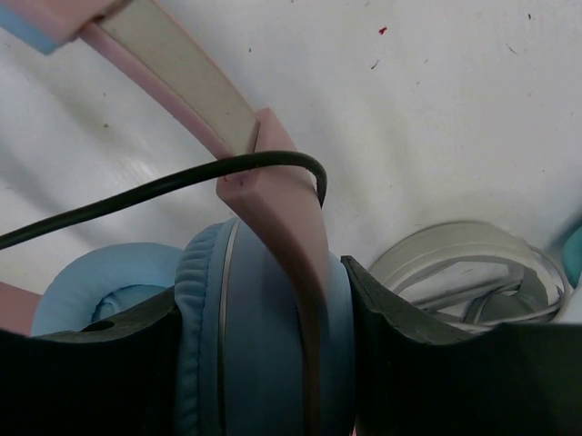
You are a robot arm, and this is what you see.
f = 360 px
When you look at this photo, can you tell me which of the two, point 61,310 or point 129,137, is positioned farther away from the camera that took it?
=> Probably point 129,137.
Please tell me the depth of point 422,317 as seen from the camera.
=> I'd estimate 82 millimetres.
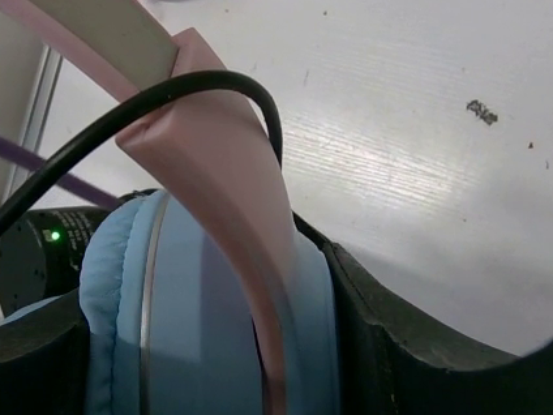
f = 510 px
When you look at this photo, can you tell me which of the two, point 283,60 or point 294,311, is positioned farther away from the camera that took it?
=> Probably point 283,60.
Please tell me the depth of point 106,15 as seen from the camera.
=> I'd estimate 77 millimetres.
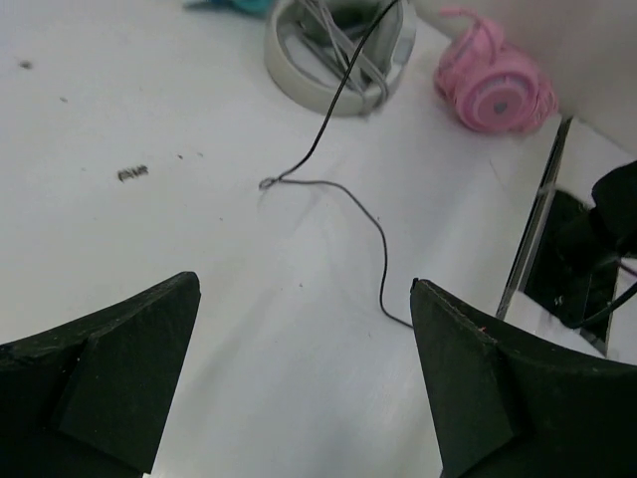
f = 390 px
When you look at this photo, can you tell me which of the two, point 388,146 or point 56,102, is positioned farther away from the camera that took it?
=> Probably point 388,146.
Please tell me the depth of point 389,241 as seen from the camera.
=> I'd estimate 425 millimetres.
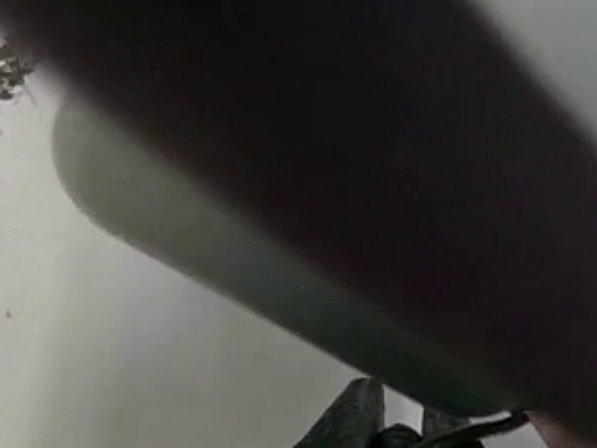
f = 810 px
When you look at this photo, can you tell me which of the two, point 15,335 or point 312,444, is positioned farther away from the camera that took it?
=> Probably point 15,335.
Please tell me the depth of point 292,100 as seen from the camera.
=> I'd estimate 49 millimetres.
